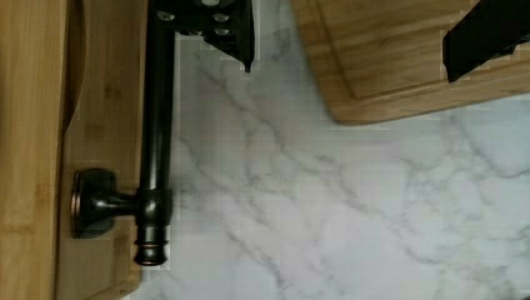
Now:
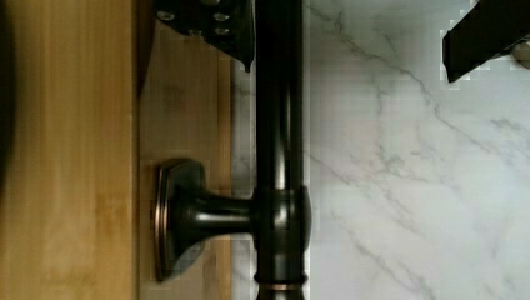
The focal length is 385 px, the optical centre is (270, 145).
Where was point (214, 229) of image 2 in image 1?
[109, 211]
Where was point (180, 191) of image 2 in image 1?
[90, 187]
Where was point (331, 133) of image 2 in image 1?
[216, 158]
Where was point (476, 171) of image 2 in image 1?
[305, 188]
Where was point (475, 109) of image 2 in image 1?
[306, 146]
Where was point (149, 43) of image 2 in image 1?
[76, 102]
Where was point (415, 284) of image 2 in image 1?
[264, 263]
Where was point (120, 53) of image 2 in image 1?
[55, 109]
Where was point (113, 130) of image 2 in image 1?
[48, 150]
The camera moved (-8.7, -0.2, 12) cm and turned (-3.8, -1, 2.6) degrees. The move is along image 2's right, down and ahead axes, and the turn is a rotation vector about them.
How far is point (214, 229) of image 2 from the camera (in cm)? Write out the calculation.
Match in image 1: (109, 211)
Lens distortion: small
Corrected for the turn = (109, 211) rotated by (3.8, 1, -2.6) degrees = (121, 192)
Disparity in x = 121 − 214 = -93 px
Pixels from centre = 121 − 270 = -149 px
Depth = (focal length × move right − pixels from centre × move ahead) / disparity = (385 × (-8.7) − (-149) × 12) / (-93) = (-3349.5 − (-1788)) / (-93) = -1561.5 / (-93) = 16.8 cm
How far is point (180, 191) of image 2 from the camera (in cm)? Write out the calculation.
Match in image 1: (90, 187)
Lens distortion: small
Corrected for the turn = (90, 187) rotated by (3.8, 1, -2.6) degrees = (101, 169)
Disparity in x = 101 − 180 = -79 px
Pixels from centre = 101 − 270 = -169 px
Depth = (focal length × move right − pixels from centre × move ahead) / disparity = (385 × (-8.7) − (-169) × 12) / (-79) = (-3349.5 − (-2028)) / (-79) = -1321.5 / (-79) = 16.7 cm
